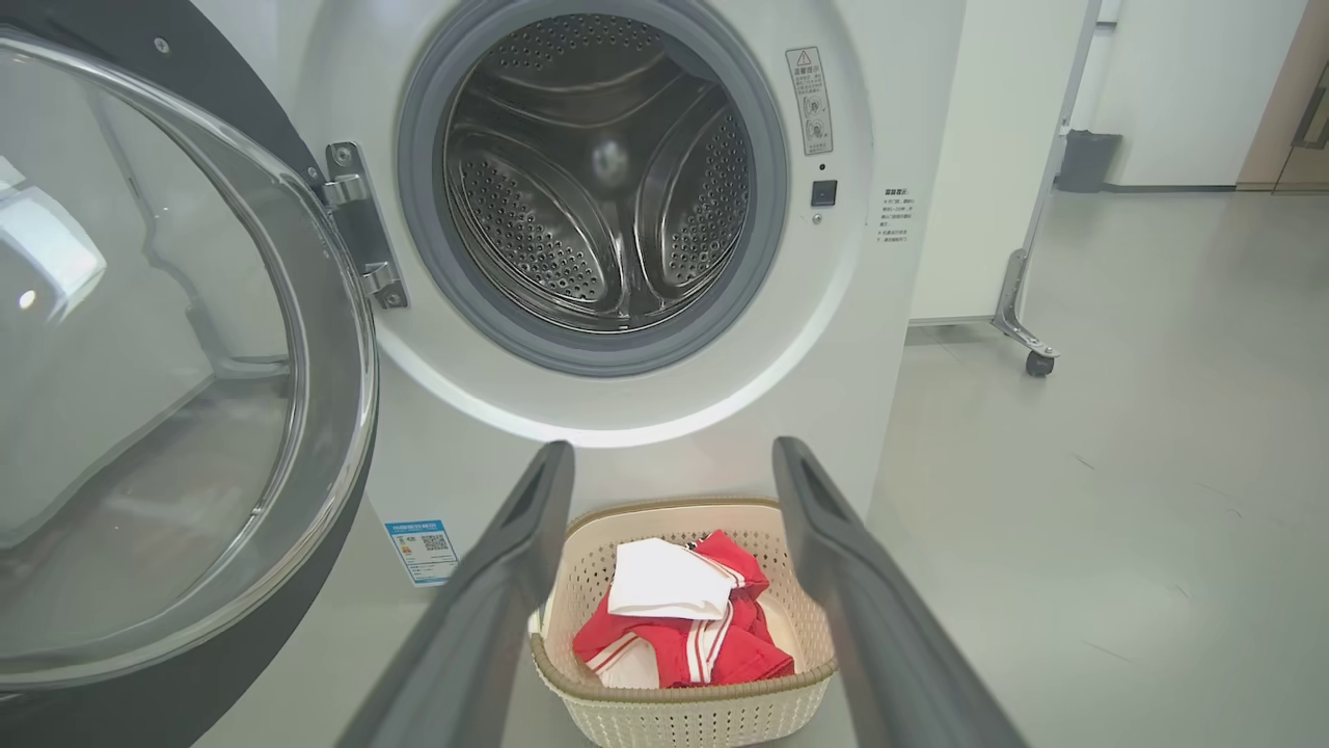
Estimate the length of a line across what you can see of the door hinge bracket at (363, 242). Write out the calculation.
Actual size ≈ 14.1 cm
Edge pixels: (332, 143), (384, 307)
Size in pixels = sqrt((384 - 332)^2 + (307 - 143)^2) = 172 px
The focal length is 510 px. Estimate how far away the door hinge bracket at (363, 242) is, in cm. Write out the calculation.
Depth = focal length * actual size / size in pixels = 510 * 14.1 / 172 = 41.8 cm
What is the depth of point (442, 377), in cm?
51.2
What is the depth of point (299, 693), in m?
0.463
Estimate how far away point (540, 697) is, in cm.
50.5
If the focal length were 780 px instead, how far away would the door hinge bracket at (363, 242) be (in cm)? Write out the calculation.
Depth = focal length * actual size / size in pixels = 780 * 14.1 / 172 = 63.9 cm
